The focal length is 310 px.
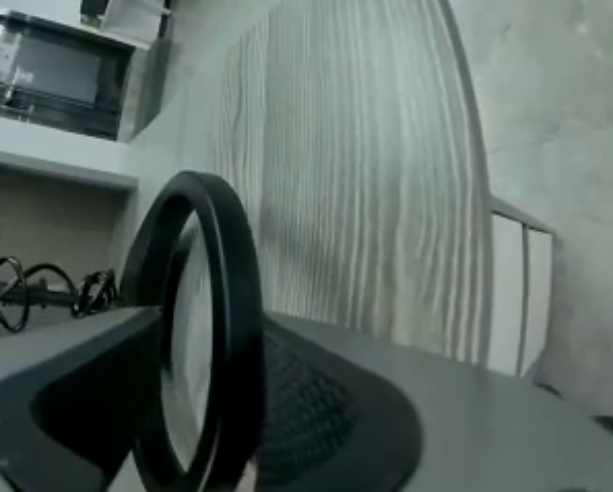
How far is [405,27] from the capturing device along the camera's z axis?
8.8 centimetres

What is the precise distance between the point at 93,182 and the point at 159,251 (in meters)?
0.208

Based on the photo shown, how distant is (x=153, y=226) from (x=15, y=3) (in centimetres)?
363.1

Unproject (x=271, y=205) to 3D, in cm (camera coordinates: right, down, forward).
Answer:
(-1.5, -1.7, 13.4)

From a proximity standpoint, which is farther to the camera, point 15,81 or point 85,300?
point 15,81

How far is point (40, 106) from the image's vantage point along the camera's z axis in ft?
6.565

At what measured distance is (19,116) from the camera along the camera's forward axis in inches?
74.25

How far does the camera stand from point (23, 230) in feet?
1.024

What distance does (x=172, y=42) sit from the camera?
2.463 meters

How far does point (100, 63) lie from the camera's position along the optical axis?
91.48 inches

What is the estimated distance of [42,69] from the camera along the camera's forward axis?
193.4cm

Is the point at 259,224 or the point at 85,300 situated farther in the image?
the point at 85,300

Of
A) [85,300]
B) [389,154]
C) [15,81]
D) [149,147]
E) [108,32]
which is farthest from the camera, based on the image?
[108,32]

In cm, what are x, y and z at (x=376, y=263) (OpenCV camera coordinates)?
(2.1, 0.5, 9.8)

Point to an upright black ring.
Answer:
[242,325]

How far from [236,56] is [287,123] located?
3.07 inches

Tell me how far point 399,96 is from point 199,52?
2478 mm

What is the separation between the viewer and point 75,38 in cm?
208.5
